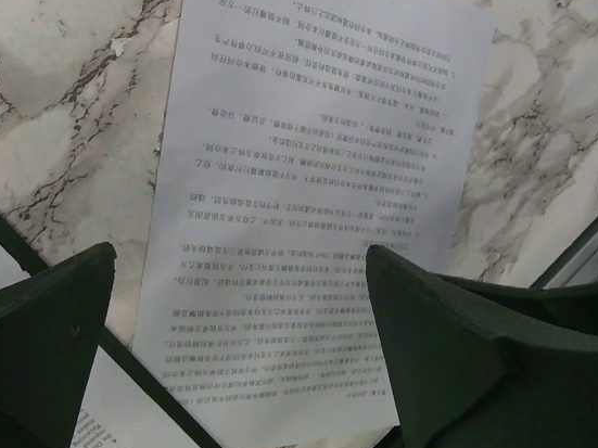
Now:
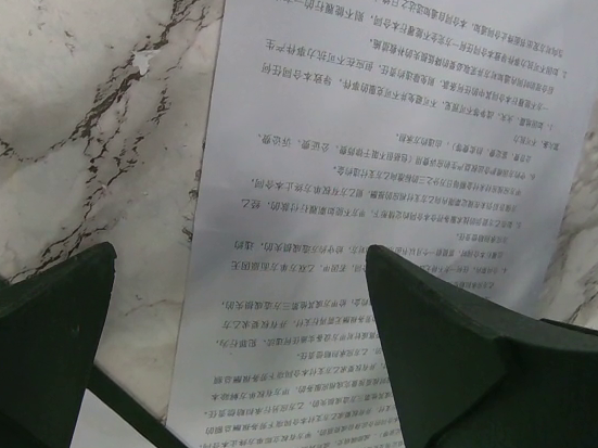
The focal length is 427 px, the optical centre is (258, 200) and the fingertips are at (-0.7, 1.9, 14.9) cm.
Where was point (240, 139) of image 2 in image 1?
[194, 110]
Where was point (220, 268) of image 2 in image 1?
[178, 216]
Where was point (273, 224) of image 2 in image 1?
[221, 181]
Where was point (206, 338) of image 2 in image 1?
[166, 276]
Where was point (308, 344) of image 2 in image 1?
[252, 286]
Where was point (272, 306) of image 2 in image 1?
[221, 251]
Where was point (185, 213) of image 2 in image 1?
[149, 167]
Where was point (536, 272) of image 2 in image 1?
[444, 238]
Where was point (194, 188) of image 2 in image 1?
[157, 148]
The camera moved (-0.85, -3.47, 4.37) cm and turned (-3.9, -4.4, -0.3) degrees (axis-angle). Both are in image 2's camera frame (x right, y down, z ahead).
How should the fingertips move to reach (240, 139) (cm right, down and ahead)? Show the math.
Same point in image 1: (194, 110)
Lens distortion: small
With the camera's turn undone = (194, 110) rotated by (3.9, 4.4, 0.3) degrees = (227, 80)
Disparity in y = 80 − 139 = -59 px
Pixels from centre = 80 − 200 = -120 px
Depth = (focal length × move down − pixels from centre × move ahead) / disparity = (427 × (-3.47) − (-120) × 4.37) / (-59) = (-1481.69 − (-524.4)) / (-59) = -957.29 / (-59) = 16.2 cm
Right of the camera = (x − centre x) × depth / focal length = (240 − 258) × 16.2 / 427 = -0.7 cm
Down from the camera = (y − centre y) × depth / focal length = (139 − 200) × 16.2 / 427 = -2.3 cm
Offset = (right, down, depth) − fingertips = (-0.7, -2.3, 16.2) − (-0.7, 1.9, 14.9) = (0.0, -4.2, 1.3) cm
Between the fingers? no
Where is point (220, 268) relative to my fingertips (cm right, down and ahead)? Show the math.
Same point in image 1: (178, 216)
Lens distortion: small
With the camera's turn undone = (178, 216) rotated by (3.9, 4.4, 0.3) degrees = (212, 187)
Disparity in y = 187 − 268 = -81 px
Pixels from centre = 187 − 200 = -13 px
Depth = (focal length × move down − pixels from centre × move ahead) / disparity = (427 × (-3.47) − (-13) × 4.37) / (-81) = (-1481.69 − (-56.81)) / (-81) = -1424.88 / (-81) = 17.6 cm
Right of the camera = (x − centre x) × depth / focal length = (220 − 258) × 17.6 / 427 = -1.6 cm
Down from the camera = (y − centre y) × depth / focal length = (268 − 200) × 17.6 / 427 = 2.8 cm
Offset = (right, down, depth) − fingertips = (-1.6, 2.8, 17.6) − (-0.7, 1.9, 14.9) = (-0.9, 0.9, 2.7) cm
Between the fingers? no
